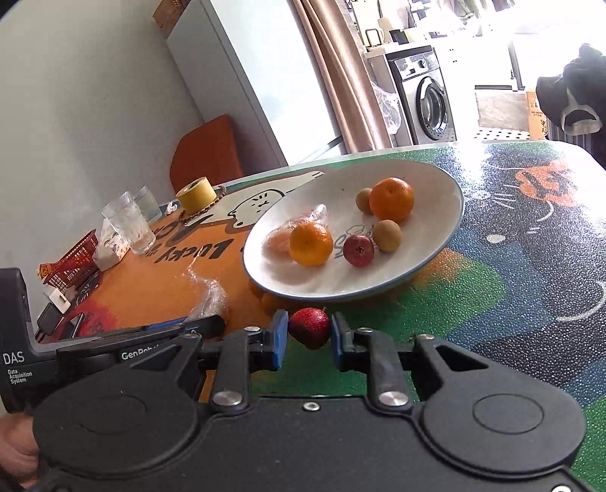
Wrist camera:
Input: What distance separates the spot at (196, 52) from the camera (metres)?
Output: 0.916
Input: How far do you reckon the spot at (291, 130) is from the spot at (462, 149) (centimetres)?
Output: 79.8
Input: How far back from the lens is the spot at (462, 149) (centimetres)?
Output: 34.8
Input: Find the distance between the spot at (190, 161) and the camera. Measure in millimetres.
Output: 1182
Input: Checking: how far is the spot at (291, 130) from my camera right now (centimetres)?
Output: 102.0
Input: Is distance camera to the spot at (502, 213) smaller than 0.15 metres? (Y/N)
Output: N.
